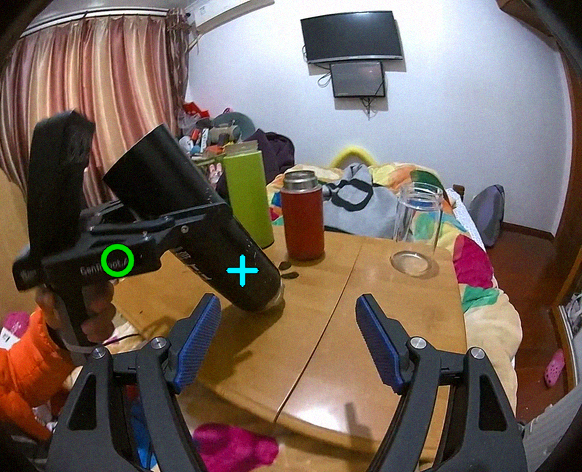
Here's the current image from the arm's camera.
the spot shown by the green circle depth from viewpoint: 9.0 centimetres.
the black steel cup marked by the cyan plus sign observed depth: 19.3 centimetres.
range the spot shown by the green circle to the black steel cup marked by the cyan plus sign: 11.4 centimetres.
